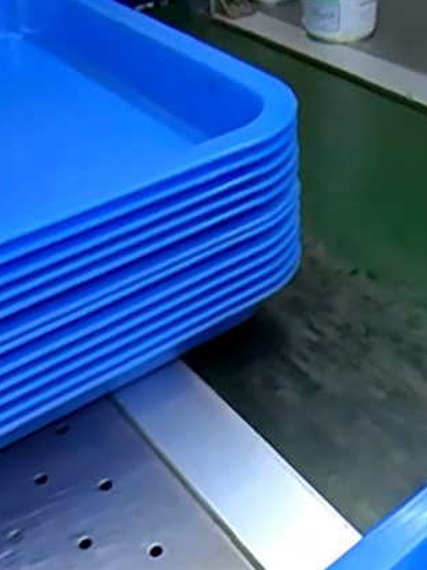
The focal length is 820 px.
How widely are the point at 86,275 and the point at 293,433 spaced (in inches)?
4.55

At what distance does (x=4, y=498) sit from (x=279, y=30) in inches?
21.10

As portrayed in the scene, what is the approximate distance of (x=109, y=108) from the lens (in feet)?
1.949

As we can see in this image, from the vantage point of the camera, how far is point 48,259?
29.7 centimetres

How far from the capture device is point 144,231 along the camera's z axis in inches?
12.44

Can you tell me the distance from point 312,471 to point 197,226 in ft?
0.369

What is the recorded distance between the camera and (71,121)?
1.971ft

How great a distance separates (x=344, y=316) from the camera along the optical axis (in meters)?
0.419

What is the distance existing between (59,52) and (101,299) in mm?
276

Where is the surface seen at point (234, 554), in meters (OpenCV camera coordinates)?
(0.008, 0.100, 0.303)

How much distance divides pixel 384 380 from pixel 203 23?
1.696ft

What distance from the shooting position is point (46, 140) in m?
0.607

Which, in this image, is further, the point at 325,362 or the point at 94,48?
the point at 94,48

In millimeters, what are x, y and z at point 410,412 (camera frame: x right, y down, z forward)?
(88, 57, 363)

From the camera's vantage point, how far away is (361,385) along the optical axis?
377 mm

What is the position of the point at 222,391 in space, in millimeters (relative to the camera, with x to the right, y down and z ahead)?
(4, 50, 385)

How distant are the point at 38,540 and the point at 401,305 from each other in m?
0.214

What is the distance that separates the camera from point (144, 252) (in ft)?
1.055

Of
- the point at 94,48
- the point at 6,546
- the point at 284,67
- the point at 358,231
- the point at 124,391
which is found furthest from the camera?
the point at 284,67

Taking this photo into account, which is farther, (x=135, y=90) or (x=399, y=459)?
(x=135, y=90)

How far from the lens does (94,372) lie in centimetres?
33.8

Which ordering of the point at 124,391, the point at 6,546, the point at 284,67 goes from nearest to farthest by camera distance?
the point at 6,546
the point at 124,391
the point at 284,67
